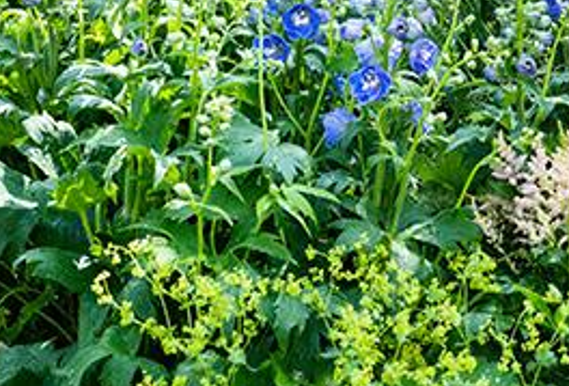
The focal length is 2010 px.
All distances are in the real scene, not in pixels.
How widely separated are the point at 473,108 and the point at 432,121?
281 mm

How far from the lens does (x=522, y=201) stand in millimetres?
3241

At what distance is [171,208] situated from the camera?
314 cm

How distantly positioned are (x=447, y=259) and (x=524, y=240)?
132 millimetres

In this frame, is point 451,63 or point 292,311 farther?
point 451,63

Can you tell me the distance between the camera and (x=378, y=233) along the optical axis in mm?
3191

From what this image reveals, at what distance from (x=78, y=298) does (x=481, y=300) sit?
688 millimetres

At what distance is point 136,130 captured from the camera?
324 centimetres

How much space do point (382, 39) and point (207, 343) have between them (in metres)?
0.57

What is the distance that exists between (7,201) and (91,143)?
165mm

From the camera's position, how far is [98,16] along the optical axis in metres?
3.62

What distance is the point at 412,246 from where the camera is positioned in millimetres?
3311

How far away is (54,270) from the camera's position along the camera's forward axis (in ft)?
10.6

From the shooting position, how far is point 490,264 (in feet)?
10.3

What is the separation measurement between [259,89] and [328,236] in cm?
27

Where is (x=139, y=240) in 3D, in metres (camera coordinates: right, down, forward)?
(-0.22, 0.07, 3.13)

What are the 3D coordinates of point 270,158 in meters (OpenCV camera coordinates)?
(-0.02, -0.05, 3.19)

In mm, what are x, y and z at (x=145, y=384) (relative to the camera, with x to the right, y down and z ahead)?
(-207, 287, 3056)

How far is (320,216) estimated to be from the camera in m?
3.28
